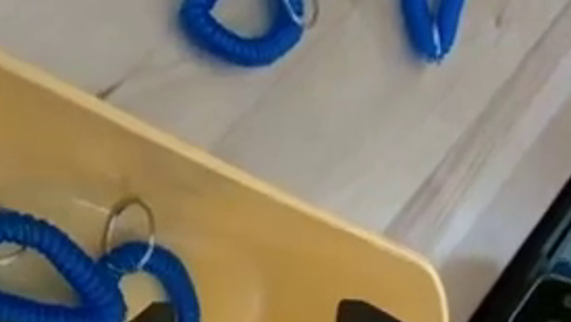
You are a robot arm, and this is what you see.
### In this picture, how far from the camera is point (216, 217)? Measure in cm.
I'd estimate 23.5 centimeters.

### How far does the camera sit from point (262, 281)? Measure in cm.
Point (262, 281) sits about 26.1 centimeters away.

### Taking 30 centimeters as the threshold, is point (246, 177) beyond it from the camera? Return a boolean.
false

